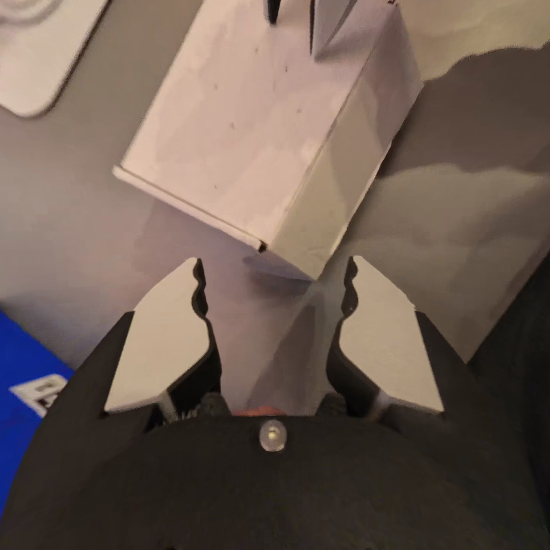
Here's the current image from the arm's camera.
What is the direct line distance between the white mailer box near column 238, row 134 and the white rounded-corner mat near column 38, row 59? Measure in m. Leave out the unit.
0.242
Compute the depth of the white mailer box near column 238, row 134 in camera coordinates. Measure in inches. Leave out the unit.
5.2
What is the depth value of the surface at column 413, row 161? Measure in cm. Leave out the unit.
16.9
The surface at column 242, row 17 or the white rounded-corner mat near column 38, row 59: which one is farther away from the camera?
white rounded-corner mat near column 38, row 59
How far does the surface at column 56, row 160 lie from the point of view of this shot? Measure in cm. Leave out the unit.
20.9
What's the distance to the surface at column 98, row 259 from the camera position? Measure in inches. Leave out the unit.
7.9
